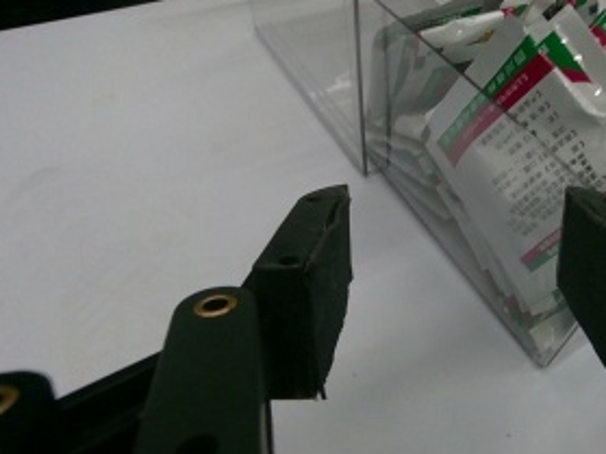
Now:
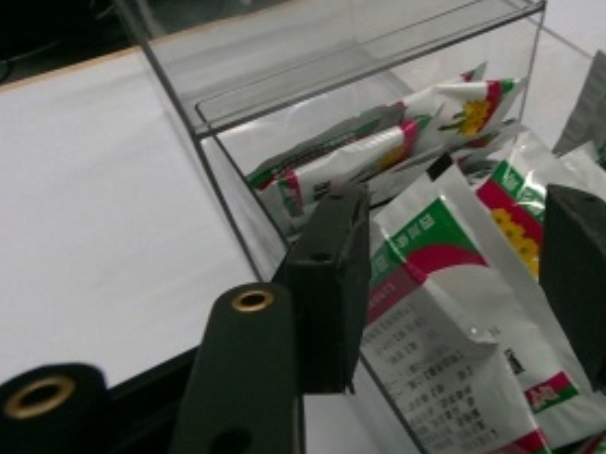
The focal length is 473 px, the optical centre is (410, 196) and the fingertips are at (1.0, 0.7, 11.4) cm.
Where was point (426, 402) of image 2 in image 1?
[540, 178]
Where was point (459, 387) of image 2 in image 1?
[572, 157]
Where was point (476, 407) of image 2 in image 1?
[589, 164]
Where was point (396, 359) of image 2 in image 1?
[514, 149]
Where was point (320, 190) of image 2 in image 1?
[437, 51]
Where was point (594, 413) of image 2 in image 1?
out of view
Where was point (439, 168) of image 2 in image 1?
[553, 10]
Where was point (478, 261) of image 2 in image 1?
[584, 79]
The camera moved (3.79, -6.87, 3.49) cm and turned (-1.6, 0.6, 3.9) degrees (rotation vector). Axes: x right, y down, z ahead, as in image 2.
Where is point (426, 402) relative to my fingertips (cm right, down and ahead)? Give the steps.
Match in image 1: (540, 178)
Lens distortion: small
Without the rotation = (540, 178) rotated by (1.6, -0.6, -3.9) degrees = (533, 156)
Shift in y = 156 - 402 = -246 px
Pixels from centre = 156 - 196 = -40 px
Depth = (focal length · move down - pixels from centre · move ahead) / shift = (473 · (-6.87) - (-40) · 3.49) / (-246) = (-3249.51 - (-139.6)) / (-246) = -3109.91 / (-246) = 12.6 cm
Right of the camera = (x - centre x) · depth / focal length = (426 - 410) · 12.6 / 473 = 0.4 cm
Down from the camera = (y - centre y) · depth / focal length = (402 - 196) · 12.6 / 473 = 5.5 cm
From the fingertips = (right, down, depth) - fingertips = (0.4, 5.5, 12.6) - (1.0, 0.7, 11.4) = (-0.6, 4.8, 1.2) cm
Between the fingers? no
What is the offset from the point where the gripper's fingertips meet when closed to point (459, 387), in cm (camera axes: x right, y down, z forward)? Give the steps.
Match in image 1: (572, 157)
Lens distortion: small
Without the rotation = (572, 157) rotated by (1.6, -0.6, -3.9) degrees = (563, 133)
Shift in y = 133 - 387 = -254 px
Pixels from centre = 133 - 196 = -63 px
Depth = (focal length · move down - pixels from centre · move ahead) / shift = (473 · (-6.87) - (-63) · 3.49) / (-254) = (-3249.51 - (-219.87)) / (-254) = -3029.64 / (-254) = 11.9 cm
Right of the camera = (x - centre x) · depth / focal length = (459 - 410) · 11.9 / 473 = 1.2 cm
Down from the camera = (y - centre y) · depth / focal length = (387 - 196) · 11.9 / 473 = 4.8 cm
From the fingertips = (right, down, depth) - fingertips = (1.2, 4.8, 11.9) - (1.0, 0.7, 11.4) = (0.2, 4.1, 0.5) cm
Between the fingers? no
